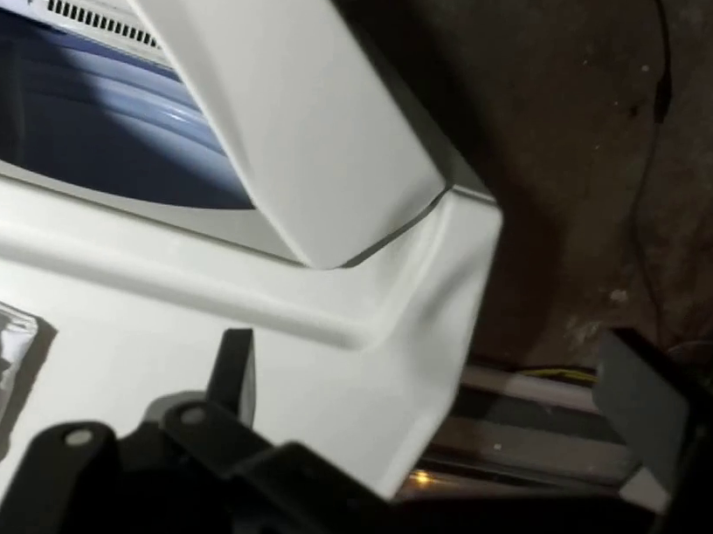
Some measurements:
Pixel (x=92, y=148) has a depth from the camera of 0.993 m.
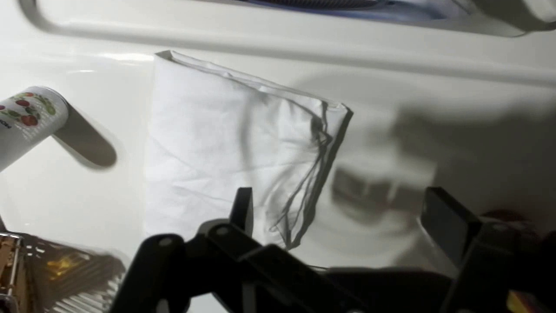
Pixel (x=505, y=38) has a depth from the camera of 0.307 m.
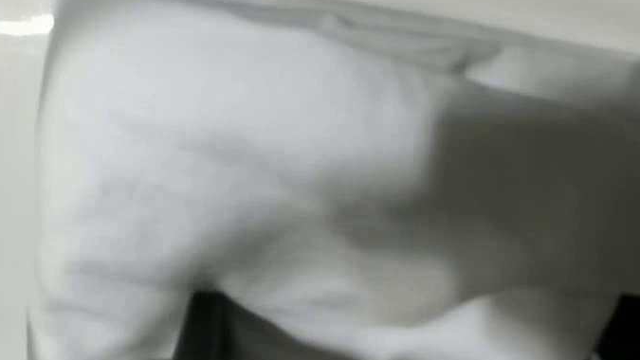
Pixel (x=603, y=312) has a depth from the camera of 0.145 m.
